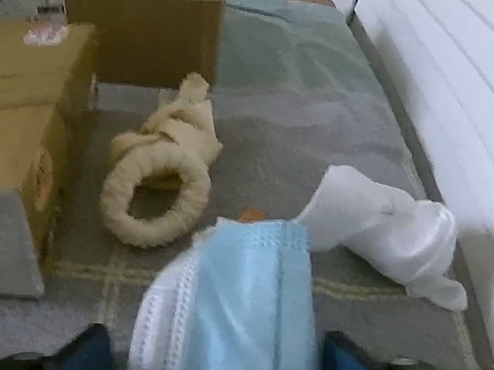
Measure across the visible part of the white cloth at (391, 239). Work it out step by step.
Real size ≈ 3.5 cm
Edges: (377, 271), (411, 195)
Size in pixels = sqrt((411 - 377)^2 + (271 - 195)^2) = 83 px
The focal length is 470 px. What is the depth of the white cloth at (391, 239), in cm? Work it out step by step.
Depth = focal length * real size / size in pixels = 470 * 3.5 / 83 = 19.8 cm
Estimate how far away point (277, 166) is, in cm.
23.4
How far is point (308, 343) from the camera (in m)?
0.13
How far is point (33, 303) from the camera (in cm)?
17.4
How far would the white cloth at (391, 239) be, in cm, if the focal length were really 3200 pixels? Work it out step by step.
Depth = focal length * real size / size in pixels = 3200 * 3.5 / 83 = 134.9 cm
